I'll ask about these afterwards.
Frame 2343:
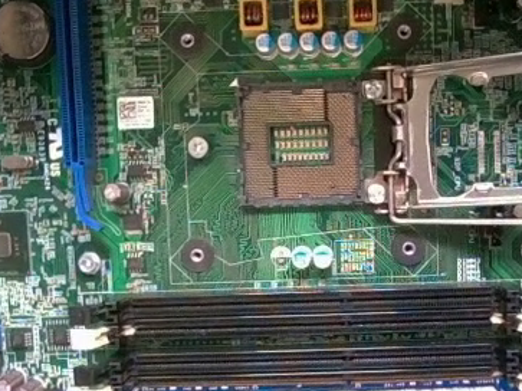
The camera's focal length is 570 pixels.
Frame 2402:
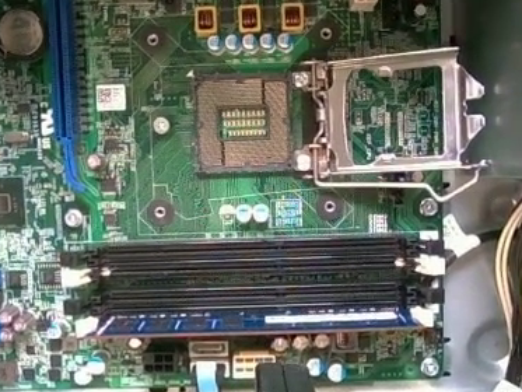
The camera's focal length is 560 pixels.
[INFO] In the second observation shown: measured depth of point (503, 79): 20.5 centimetres
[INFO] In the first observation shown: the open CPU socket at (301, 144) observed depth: 20.0 centimetres
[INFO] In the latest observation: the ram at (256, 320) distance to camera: 23.1 centimetres
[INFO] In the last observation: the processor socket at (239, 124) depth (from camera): 24.3 centimetres
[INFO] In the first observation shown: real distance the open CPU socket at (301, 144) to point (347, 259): 4.3 centimetres
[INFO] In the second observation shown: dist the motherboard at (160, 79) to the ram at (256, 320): 11.2 centimetres
